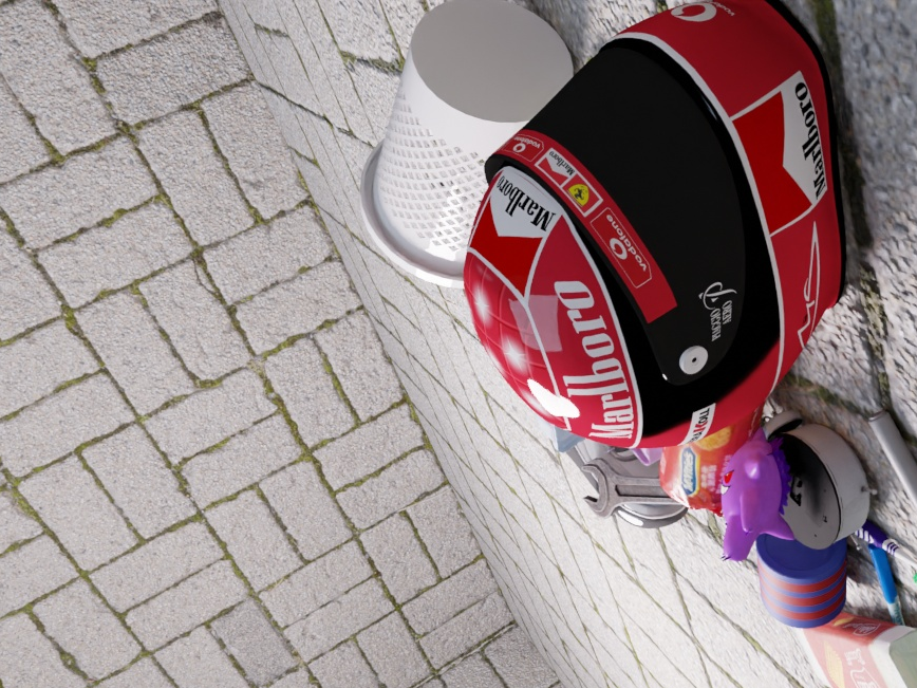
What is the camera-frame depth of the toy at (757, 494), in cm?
74.3
